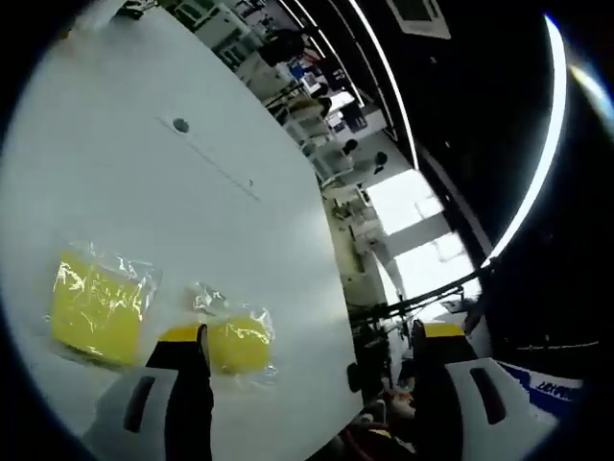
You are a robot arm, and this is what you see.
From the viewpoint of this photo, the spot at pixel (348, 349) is 22 inches away.
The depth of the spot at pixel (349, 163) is 110 inches.
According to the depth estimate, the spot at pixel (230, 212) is 14 inches from the camera.
